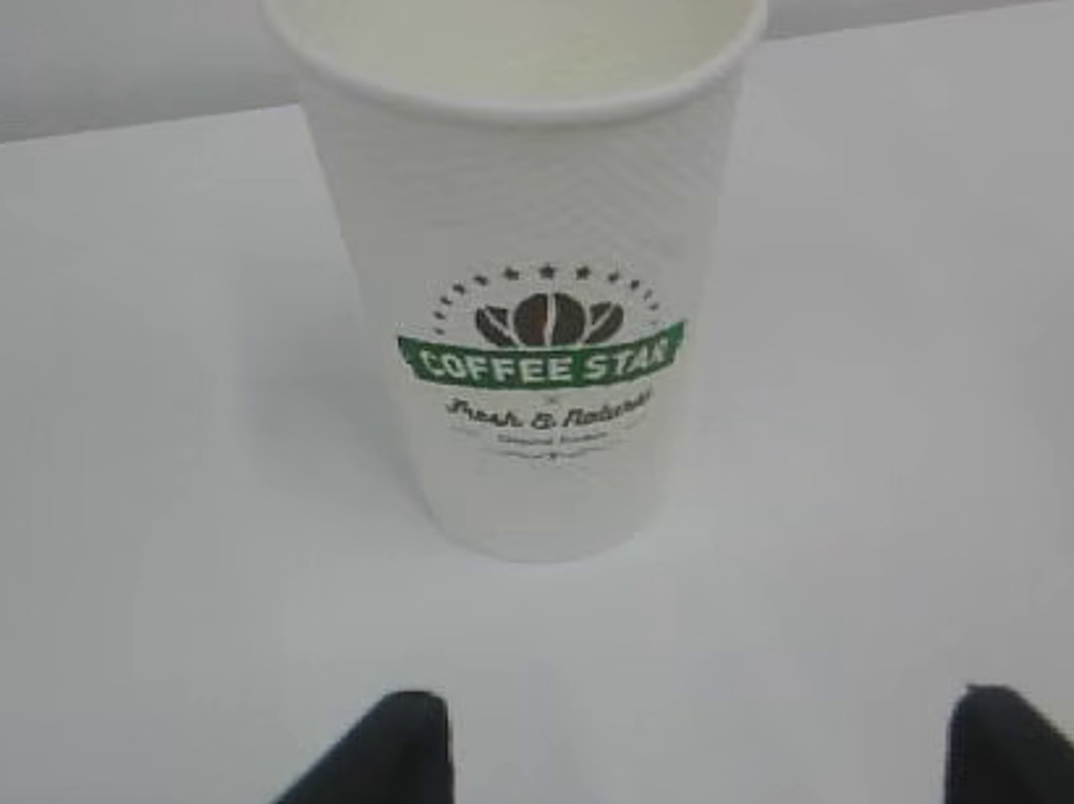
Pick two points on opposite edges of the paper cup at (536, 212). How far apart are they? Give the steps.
Actual size ≈ 6.8 cm
Edge pixels: (357, 270), (724, 152)
Size in pixels = √((724 - 357)² + (270 - 152)²) = 386 px
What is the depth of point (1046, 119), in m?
0.438
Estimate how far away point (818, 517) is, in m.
0.295
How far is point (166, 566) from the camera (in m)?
0.277
